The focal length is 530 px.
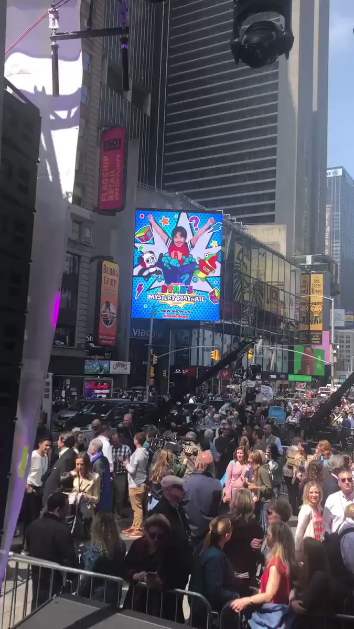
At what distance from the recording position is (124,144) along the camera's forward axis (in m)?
40.1

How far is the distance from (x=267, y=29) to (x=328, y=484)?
18.5 feet

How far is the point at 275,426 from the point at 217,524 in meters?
11.7

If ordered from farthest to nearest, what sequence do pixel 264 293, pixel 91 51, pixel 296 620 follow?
pixel 264 293 > pixel 91 51 > pixel 296 620

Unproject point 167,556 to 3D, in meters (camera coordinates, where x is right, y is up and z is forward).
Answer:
(-0.08, -1.99, 4.36)

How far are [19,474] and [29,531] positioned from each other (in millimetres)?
1853

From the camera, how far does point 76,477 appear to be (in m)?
7.25

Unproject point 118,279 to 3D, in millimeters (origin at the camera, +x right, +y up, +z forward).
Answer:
(-4949, 2983, 44625)

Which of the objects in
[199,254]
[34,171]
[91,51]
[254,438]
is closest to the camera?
[34,171]

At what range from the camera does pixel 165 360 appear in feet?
195

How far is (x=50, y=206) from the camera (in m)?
3.47

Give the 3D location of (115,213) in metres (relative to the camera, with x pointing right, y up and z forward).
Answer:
(-5.01, 8.21, 42.88)

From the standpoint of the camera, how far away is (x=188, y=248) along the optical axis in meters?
48.2

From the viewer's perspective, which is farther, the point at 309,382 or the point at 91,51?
the point at 309,382

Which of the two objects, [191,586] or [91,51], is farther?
[91,51]

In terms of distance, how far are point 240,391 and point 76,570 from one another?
1311 inches

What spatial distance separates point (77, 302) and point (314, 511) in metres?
33.3

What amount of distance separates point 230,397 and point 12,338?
123ft

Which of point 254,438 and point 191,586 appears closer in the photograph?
point 191,586

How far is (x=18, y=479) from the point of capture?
130 inches

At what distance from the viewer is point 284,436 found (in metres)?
18.0

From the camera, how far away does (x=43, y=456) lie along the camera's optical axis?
8.16m

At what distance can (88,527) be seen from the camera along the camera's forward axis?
7.74m
